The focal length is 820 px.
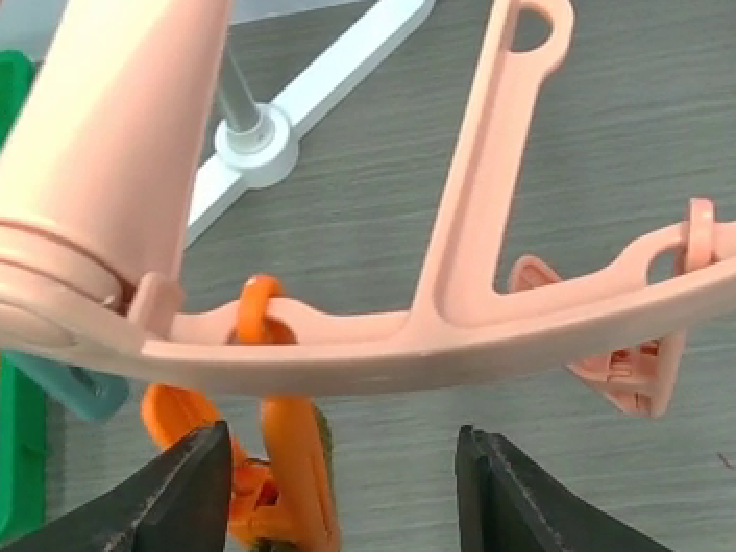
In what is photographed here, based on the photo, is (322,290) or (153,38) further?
(322,290)

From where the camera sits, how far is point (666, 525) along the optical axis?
0.461 metres

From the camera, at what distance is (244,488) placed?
0.522ft

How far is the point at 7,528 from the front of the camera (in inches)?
18.41

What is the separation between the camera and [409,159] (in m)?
0.598

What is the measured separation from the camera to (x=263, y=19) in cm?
67.9

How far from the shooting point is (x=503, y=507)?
0.112 metres

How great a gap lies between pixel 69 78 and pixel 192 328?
0.042 m

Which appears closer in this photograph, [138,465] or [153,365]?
[153,365]

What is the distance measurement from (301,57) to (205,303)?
0.215 m

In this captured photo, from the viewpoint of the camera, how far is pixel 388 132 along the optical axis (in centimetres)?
61.1

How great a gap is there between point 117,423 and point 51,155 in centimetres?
46.1

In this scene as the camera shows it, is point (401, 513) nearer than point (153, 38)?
No

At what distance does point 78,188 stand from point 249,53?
0.576 meters

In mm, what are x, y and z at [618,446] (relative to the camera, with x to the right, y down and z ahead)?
(150, 103, 485)

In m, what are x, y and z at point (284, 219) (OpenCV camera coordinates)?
(-0.060, -0.040, 0.595)

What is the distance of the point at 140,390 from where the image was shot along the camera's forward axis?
0.553 m
